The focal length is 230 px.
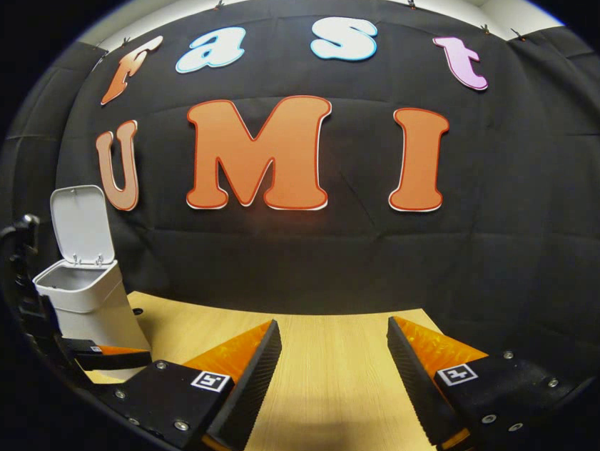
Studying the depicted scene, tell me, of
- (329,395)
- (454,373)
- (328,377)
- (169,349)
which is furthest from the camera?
(169,349)

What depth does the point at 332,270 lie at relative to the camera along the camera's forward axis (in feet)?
1.936

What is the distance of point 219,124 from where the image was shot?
49.0cm

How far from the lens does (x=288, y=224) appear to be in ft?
1.821

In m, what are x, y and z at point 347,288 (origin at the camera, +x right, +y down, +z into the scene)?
(0.130, 0.202, 0.610)

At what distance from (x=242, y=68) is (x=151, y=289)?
0.836m

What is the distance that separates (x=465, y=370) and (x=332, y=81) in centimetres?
61.4

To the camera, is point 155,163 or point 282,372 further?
point 155,163

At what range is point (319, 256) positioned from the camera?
0.579 meters

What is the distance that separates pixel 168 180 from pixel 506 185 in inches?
39.07

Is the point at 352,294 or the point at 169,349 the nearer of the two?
the point at 169,349

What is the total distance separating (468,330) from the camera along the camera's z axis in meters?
0.597

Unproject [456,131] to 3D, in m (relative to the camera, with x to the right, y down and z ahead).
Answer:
(0.418, -0.290, 0.459)

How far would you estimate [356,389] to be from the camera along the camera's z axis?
34.9cm

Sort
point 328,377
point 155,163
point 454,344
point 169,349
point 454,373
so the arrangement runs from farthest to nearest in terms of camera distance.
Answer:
point 155,163, point 169,349, point 328,377, point 454,344, point 454,373

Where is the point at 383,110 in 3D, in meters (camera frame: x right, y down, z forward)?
(0.196, -0.319, 0.462)

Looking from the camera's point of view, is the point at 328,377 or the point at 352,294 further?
the point at 352,294

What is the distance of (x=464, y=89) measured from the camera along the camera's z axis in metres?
0.421

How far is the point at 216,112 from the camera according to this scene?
1.585ft

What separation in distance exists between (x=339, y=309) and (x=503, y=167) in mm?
720

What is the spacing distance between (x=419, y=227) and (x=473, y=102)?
18.69 inches

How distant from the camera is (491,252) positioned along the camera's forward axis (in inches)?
20.62

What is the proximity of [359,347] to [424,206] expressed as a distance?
1.467 feet
